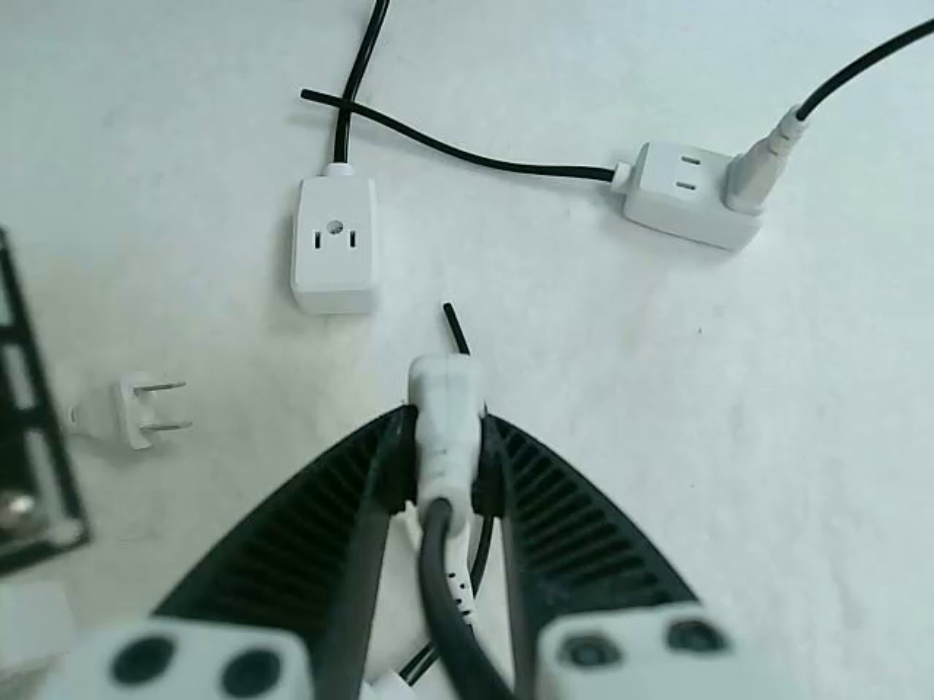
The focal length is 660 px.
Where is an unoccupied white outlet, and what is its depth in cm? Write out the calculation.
Position in the image: (333, 245)
Endpoints: (294, 238), (375, 238)
Size in pixels = 375 − 294 = 81 px
Actual size ≈ 2.8 cm
Depth = focal length × actual size ÷ size in pixels = 660 × 2.8 ÷ 81 = 22.8 cm
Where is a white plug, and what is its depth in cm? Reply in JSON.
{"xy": [441, 385], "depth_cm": 13.7}
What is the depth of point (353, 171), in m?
0.254
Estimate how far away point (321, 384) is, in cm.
22.9
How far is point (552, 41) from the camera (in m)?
0.294
